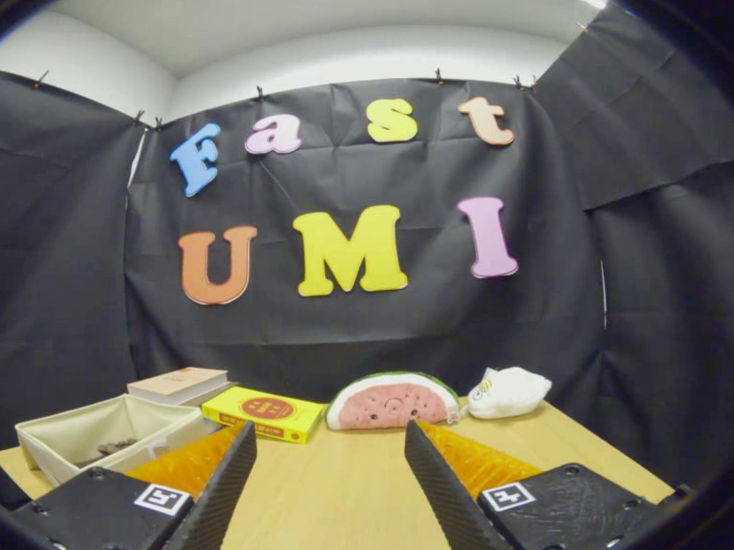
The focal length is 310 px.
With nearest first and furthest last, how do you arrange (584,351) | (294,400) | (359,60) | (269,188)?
(294,400)
(584,351)
(269,188)
(359,60)

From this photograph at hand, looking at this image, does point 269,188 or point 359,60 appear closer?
point 269,188

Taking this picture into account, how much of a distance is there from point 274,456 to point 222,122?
4.628 feet

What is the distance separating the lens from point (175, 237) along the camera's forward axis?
104.1 centimetres

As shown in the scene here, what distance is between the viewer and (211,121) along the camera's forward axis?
42.63 inches

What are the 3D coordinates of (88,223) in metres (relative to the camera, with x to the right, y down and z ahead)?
(-1.079, -0.254, 0.807)

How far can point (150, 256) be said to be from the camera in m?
0.997

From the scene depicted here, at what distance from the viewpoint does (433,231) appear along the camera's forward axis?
3.151ft

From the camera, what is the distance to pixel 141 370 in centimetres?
93.6

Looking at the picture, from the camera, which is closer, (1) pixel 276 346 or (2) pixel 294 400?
(2) pixel 294 400

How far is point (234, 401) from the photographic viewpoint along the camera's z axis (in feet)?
1.999

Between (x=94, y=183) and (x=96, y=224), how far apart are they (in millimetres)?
210

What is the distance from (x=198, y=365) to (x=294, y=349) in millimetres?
388

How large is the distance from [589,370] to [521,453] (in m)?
0.633

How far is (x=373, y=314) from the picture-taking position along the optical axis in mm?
940

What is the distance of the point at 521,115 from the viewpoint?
0.946 metres

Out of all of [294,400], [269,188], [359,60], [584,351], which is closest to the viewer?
[294,400]

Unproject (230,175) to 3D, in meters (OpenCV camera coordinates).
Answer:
(-0.518, -0.453, 1.046)

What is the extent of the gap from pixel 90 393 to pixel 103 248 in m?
0.665

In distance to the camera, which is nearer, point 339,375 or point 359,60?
point 339,375

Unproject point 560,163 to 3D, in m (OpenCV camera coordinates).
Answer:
(0.738, -0.483, 0.904)

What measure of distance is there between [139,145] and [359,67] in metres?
1.163

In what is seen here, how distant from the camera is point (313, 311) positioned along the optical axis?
956mm
